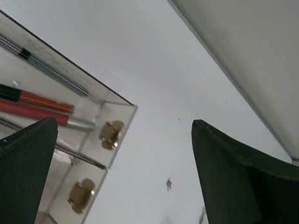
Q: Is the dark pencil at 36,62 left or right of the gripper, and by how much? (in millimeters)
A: Best guess: 99 mm to the left.
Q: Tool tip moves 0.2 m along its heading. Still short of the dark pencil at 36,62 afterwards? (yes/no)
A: No.
